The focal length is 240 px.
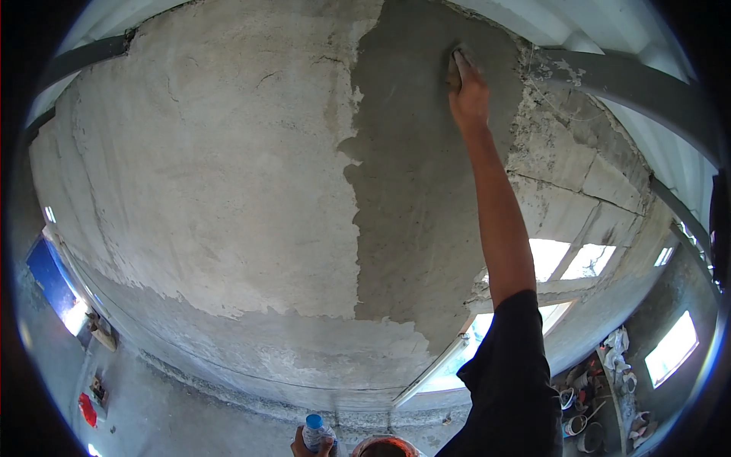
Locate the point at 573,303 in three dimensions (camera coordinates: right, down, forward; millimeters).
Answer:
(1125, 418, 870)

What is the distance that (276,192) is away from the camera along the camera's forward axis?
51.8 centimetres

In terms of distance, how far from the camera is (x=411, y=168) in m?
0.486

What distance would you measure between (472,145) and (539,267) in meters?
0.847

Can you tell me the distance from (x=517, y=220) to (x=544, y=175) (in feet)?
1.187

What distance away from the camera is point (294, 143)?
44.7cm

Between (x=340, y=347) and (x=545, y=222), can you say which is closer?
(x=545, y=222)

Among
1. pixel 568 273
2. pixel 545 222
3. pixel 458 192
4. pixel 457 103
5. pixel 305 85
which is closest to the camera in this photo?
pixel 457 103

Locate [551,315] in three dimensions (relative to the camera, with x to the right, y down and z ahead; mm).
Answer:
(1095, 525, 1025)

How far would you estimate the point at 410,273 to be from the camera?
26.89 inches

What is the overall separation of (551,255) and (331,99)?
3.917 ft

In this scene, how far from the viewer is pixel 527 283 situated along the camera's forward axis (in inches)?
10.45

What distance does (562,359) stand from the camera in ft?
4.633

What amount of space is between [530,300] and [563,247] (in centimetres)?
107.2

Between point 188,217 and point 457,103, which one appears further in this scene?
point 188,217

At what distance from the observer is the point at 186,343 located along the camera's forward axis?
1.083 m

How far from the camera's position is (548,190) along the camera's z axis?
52.0 centimetres

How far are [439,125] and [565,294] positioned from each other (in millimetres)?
1045

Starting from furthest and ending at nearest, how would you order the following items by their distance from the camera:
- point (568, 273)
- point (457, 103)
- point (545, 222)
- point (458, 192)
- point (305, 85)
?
point (568, 273) > point (545, 222) > point (458, 192) > point (305, 85) > point (457, 103)

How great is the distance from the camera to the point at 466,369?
0.272m

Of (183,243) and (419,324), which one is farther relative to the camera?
(419,324)

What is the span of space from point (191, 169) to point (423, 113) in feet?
1.865

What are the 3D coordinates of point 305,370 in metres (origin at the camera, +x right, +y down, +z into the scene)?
(-0.365, 0.818, 1.133)
